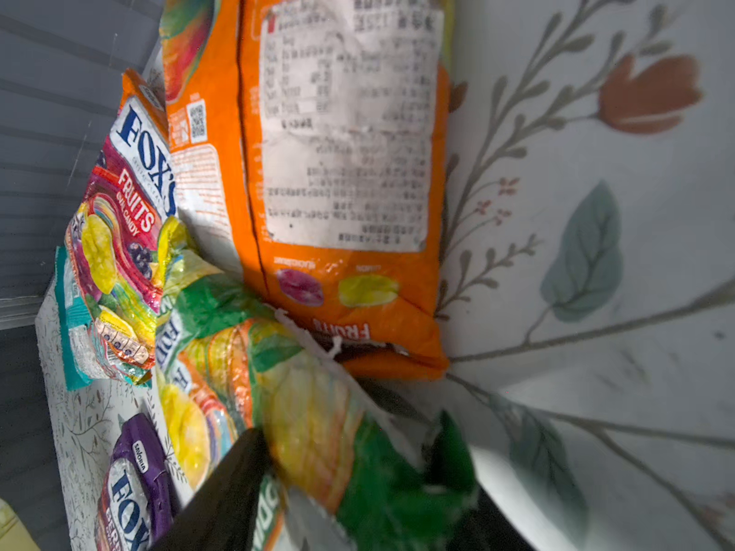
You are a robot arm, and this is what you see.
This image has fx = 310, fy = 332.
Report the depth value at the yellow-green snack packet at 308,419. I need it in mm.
73mm from the camera.
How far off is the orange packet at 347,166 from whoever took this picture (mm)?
Roughly 84mm from the viewpoint.
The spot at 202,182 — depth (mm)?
The camera is 115mm from the spot at 202,182.
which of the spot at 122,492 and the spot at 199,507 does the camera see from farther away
That would be the spot at 122,492.
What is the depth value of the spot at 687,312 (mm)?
It's 71mm away.
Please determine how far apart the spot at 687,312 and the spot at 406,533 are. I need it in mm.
Straight line: 72mm.
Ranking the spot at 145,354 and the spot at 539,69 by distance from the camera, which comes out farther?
The farther one is the spot at 145,354.
